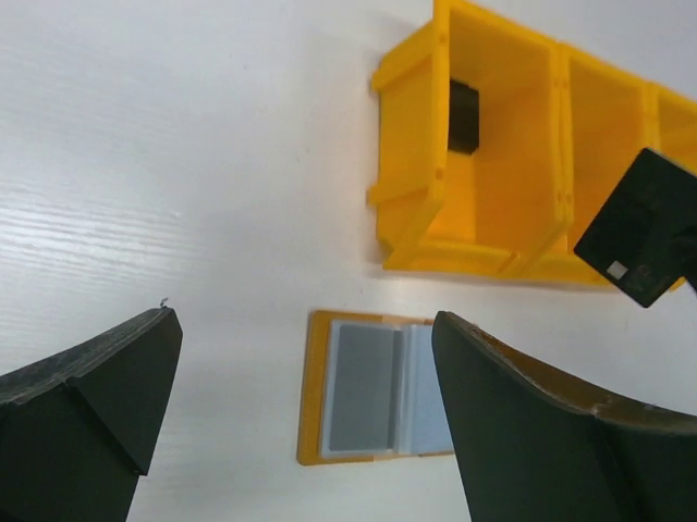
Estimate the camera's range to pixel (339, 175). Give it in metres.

~0.346 m.

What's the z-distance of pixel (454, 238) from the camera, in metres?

~0.396 m.

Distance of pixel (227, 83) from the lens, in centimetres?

~30.8 cm.

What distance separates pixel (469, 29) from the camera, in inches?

~13.2 in.

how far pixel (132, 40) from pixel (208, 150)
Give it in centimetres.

~7.8 cm.

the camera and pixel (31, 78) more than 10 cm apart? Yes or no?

Yes.

